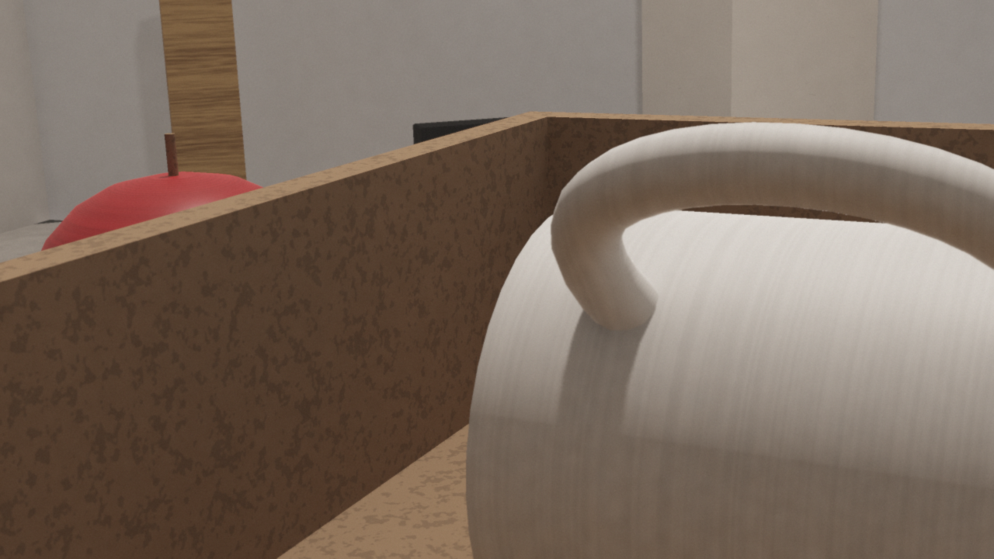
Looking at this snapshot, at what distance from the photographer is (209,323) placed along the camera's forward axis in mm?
234

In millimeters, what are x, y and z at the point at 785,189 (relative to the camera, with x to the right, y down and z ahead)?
(33, -10, 149)

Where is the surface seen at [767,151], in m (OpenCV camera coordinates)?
(0.031, -0.015, 0.149)

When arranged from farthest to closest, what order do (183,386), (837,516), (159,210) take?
(159,210) > (183,386) > (837,516)

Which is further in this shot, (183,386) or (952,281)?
(183,386)

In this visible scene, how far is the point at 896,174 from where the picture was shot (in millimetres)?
144

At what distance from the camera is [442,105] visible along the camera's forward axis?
3.80 m

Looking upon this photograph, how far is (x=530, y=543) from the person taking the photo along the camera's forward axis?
0.623 ft

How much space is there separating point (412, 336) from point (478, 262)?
3.5 cm

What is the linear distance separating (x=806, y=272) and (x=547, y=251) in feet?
0.13

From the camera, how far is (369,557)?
0.845 ft

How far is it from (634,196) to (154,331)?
0.327 ft

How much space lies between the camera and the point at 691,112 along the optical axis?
2.83 meters

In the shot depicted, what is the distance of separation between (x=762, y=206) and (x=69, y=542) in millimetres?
197

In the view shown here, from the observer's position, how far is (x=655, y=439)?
179 mm

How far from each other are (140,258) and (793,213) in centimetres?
17.8

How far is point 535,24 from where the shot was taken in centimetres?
362.3

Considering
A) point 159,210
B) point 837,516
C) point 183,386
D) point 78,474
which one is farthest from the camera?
point 159,210

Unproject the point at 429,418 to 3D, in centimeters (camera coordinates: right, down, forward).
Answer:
(-1.6, 3.3, 31.0)

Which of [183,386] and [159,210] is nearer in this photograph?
[183,386]

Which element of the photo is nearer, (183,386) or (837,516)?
(837,516)

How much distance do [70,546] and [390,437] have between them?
9.8 centimetres

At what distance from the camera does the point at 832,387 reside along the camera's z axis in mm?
170
